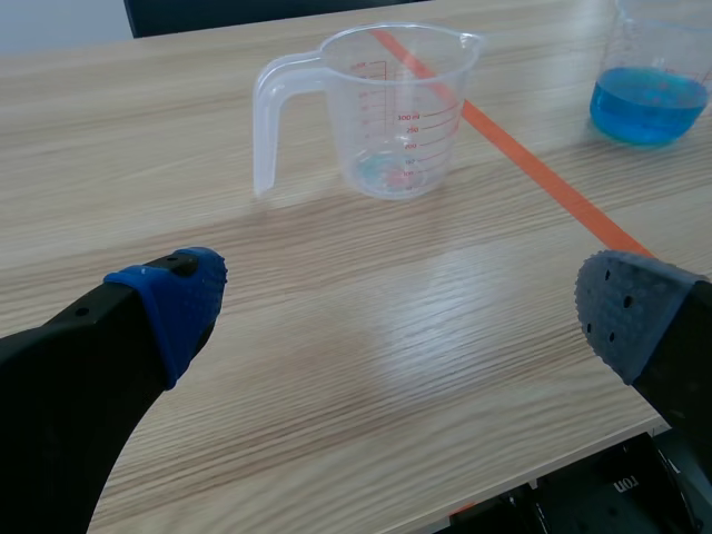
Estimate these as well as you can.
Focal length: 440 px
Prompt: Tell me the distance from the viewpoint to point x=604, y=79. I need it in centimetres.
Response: Around 33 centimetres.

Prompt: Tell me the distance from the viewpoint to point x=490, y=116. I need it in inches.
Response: Around 15 inches.

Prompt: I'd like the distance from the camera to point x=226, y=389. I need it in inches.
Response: Around 8 inches.

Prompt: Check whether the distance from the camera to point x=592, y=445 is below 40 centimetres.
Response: Yes.

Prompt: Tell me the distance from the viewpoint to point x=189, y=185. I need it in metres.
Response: Around 0.31 metres.

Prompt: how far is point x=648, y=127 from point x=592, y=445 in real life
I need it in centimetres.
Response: Around 26 centimetres.

